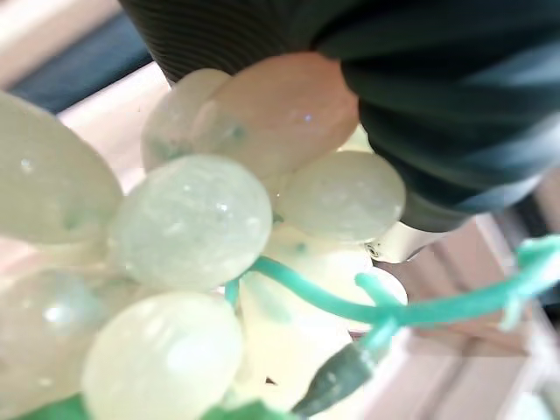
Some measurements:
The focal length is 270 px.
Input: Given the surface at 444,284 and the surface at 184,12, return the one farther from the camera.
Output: the surface at 444,284
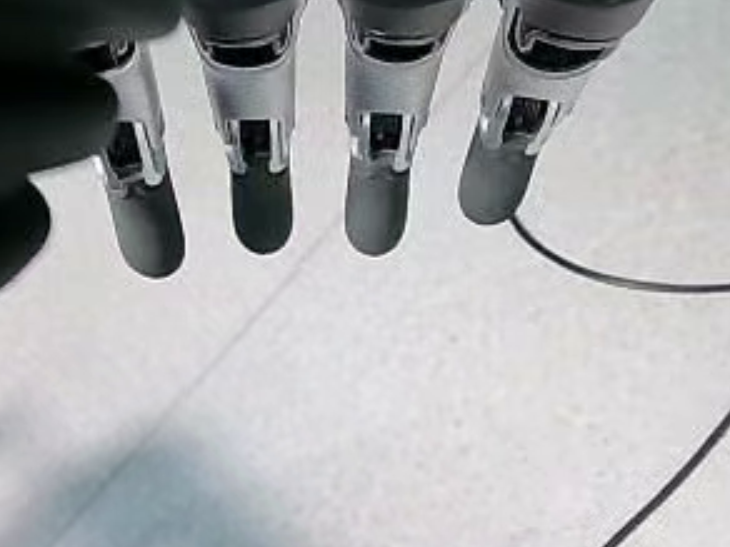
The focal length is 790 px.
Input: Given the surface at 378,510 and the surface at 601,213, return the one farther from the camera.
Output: the surface at 601,213
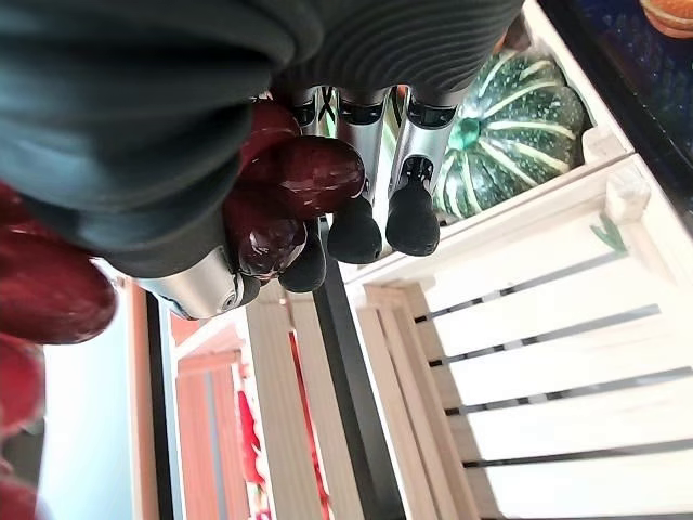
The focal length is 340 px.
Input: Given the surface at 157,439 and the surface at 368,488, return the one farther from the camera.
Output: the surface at 157,439
